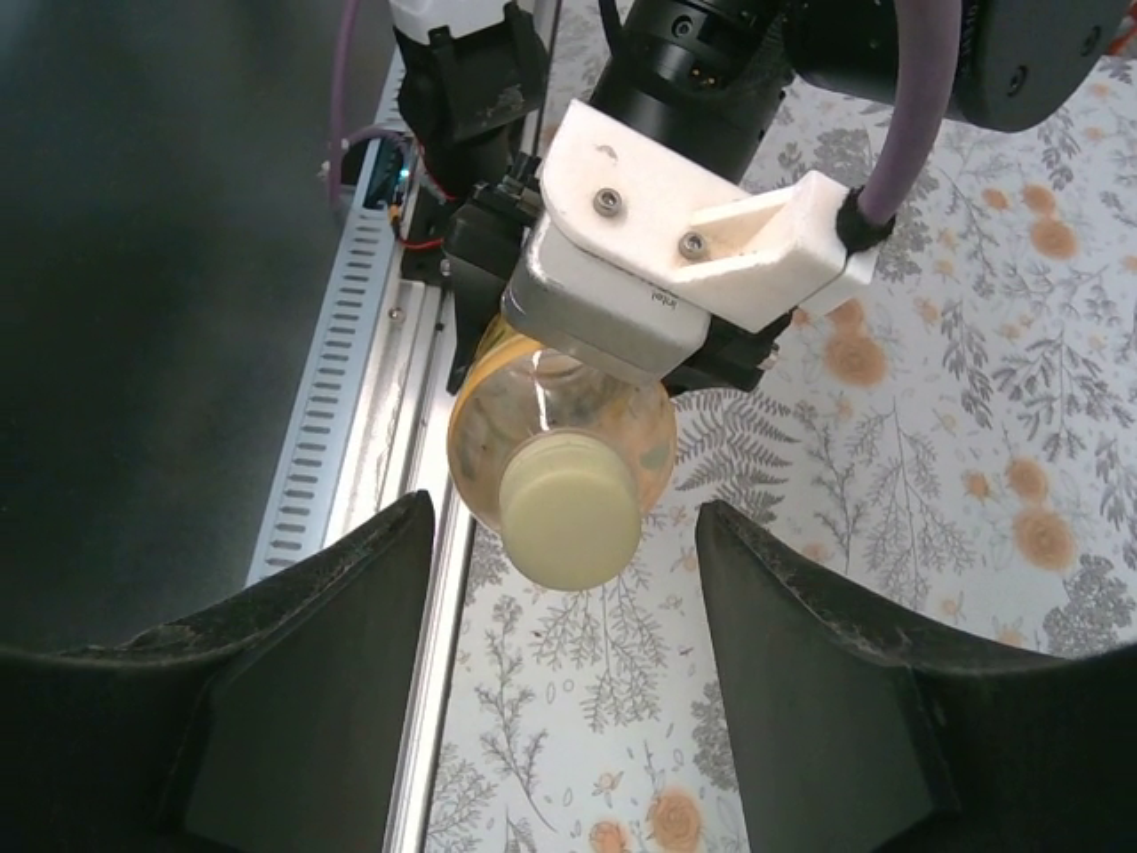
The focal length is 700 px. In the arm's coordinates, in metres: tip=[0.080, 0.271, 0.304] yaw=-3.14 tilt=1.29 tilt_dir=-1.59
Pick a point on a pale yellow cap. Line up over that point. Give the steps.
Pale yellow cap: pixel (569, 512)
Going straight down, the gripper lands at: (563, 513)
Gap right in the image ≈ 0.001 m
Gap up in the image ≈ -0.002 m
Image right, in the arm's axes = (cos(yaw), sin(yaw)) = (cos(-3.14), sin(-3.14)) = (-1.000, -0.002)
Image up, in the arm's axes = (-sin(yaw), cos(yaw)) = (0.002, -1.000)
Move = gap right · image right + gap up · image up = 0.001 · (-1.000, -0.002) + (-0.002) · (0.002, -1.000) = (-0.001, 0.002) m
Target = tip + move = (0.080, 0.271) + (-0.001, 0.002) = (0.079, 0.273) m
Distance to move = √((-0.001)² + 0.002²) = 0.002 m
Lined up before the move (within 0.02 m)? 0.002 < 0.02, so yes
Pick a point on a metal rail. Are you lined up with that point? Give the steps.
Metal rail: pixel (382, 374)
Going straight down, the gripper lands at: (563, 513)
Gap right in the image ≈ -0.107 m
Gap up in the image ≈ 0.182 m
Image right, in the arm's axes = (cos(yaw), sin(yaw)) = (cos(-3.14), sin(-3.14)) = (-1.000, -0.002)
Image up, in the arm's axes = (-sin(yaw), cos(yaw)) = (0.002, -1.000)
Move = gap right · image right + gap up · image up = -0.107 · (-1.000, -0.002) + 0.182 · (0.002, -1.000) = (0.107, -0.182) m
Target = tip + move = (0.080, 0.271) + (0.107, -0.182) = (0.187, 0.089) m
Distance to move = √(0.107² + (-0.182)²) = 0.211 m
Lined up (within 0.02 m)? 0.211 ≥ 0.02, so no
